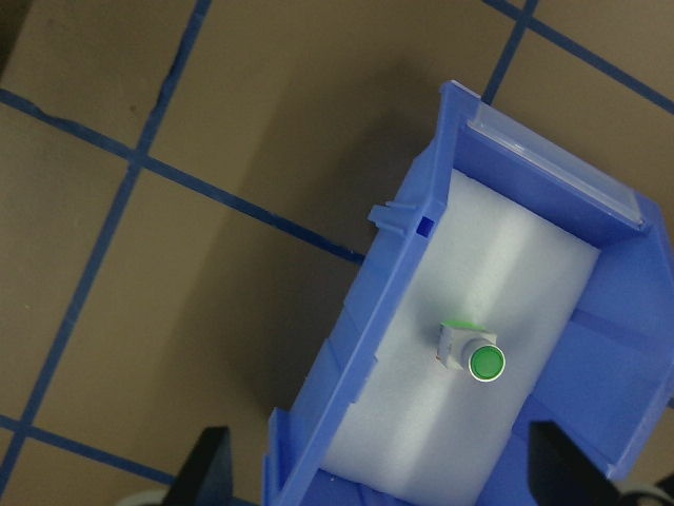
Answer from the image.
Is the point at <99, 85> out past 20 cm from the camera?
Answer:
Yes.
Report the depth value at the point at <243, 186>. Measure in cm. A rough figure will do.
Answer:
~39 cm.
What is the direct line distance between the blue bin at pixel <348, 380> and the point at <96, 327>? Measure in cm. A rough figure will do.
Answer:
~23 cm.
